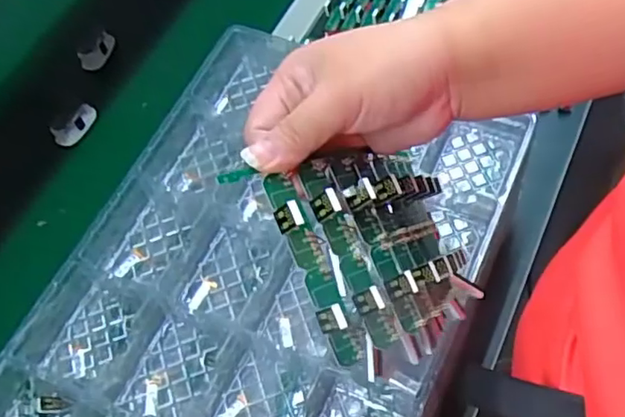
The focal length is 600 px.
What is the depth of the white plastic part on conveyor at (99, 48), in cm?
74.8
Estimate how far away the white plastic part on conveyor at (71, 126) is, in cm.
70.5
